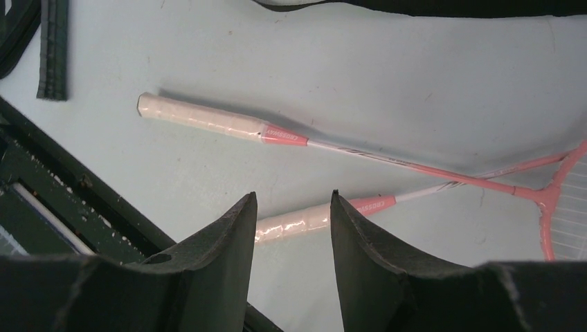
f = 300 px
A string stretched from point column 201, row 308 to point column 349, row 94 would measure 28 cm.
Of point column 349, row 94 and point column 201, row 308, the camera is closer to point column 201, row 308.
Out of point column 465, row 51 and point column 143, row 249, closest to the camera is point column 465, row 51.
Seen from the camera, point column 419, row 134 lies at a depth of 29 cm.
